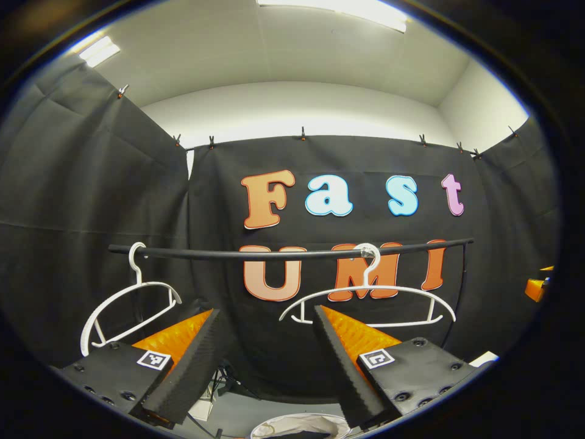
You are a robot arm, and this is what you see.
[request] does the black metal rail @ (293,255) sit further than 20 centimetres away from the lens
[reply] Yes.
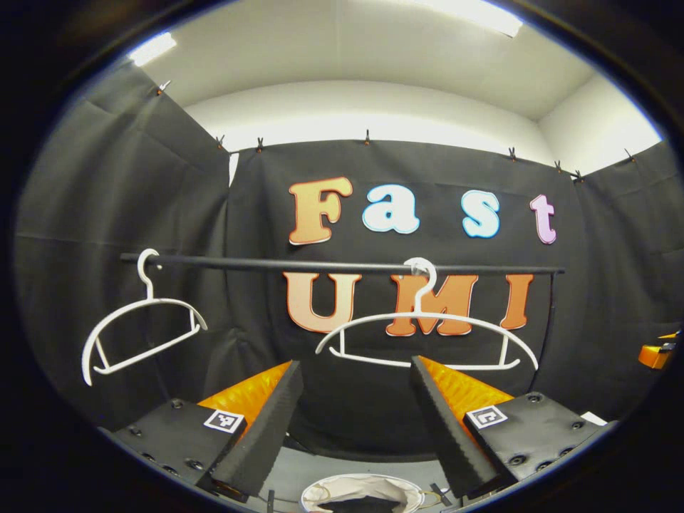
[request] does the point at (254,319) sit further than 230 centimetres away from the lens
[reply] No.
